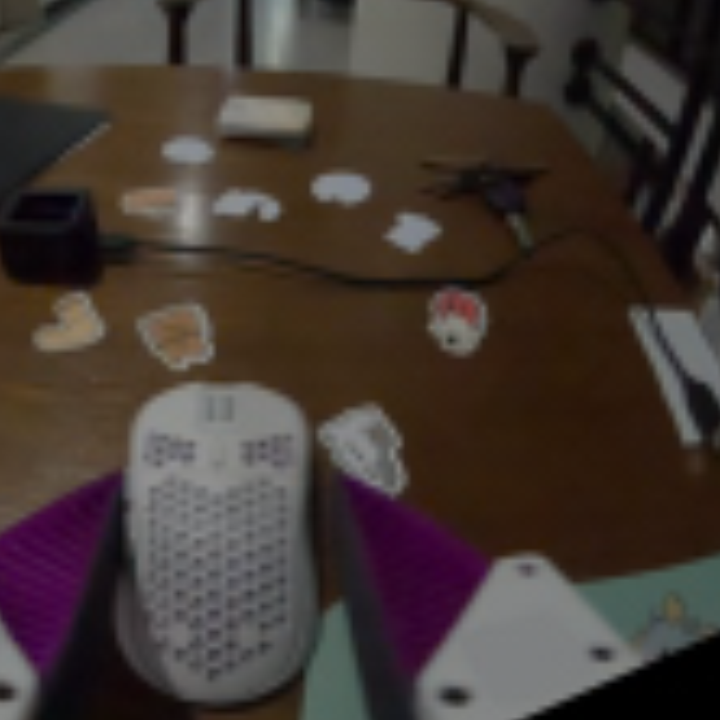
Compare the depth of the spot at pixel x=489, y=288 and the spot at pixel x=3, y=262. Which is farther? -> the spot at pixel x=489, y=288
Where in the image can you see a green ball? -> not in view
